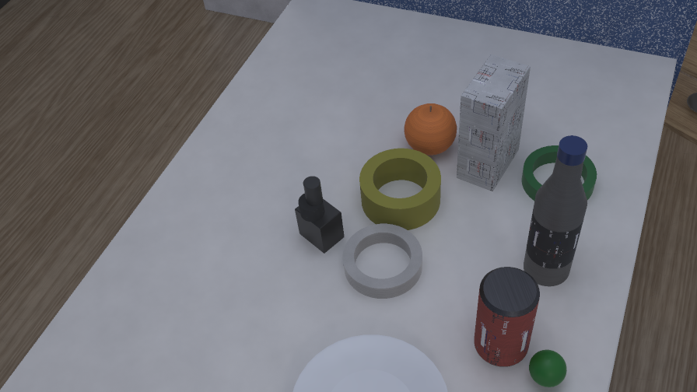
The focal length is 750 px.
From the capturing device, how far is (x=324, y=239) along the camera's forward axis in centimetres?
101.1

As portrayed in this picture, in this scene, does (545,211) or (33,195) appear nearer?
(545,211)

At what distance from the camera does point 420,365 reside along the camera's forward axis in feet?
2.933

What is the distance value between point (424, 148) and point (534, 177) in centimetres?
16.2

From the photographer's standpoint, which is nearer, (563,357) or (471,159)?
(563,357)

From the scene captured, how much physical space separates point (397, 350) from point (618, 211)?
381mm

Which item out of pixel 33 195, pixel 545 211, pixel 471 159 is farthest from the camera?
pixel 33 195

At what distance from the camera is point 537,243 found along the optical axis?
91.8cm

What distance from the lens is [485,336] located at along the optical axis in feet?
2.841

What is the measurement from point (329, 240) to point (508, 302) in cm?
29.1

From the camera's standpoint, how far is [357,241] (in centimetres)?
101.0

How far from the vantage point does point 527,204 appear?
106.1 centimetres

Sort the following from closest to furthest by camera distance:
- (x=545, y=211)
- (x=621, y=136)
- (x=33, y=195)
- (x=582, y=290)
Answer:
1. (x=545, y=211)
2. (x=582, y=290)
3. (x=621, y=136)
4. (x=33, y=195)

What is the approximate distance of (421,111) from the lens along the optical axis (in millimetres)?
1098

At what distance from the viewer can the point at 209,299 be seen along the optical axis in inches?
39.22

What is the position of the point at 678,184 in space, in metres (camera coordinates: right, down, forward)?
(0.866, -0.030, 1.962)

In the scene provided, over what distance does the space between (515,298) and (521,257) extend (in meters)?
0.191

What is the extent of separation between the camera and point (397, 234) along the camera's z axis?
1.013 m

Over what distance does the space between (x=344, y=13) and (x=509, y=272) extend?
714 millimetres

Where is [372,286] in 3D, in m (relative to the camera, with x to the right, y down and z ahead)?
(0.030, 0.116, 0.961)

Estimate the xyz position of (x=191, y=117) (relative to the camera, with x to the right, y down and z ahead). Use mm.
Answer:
(-476, -240, 2273)

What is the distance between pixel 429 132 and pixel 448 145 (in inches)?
1.62
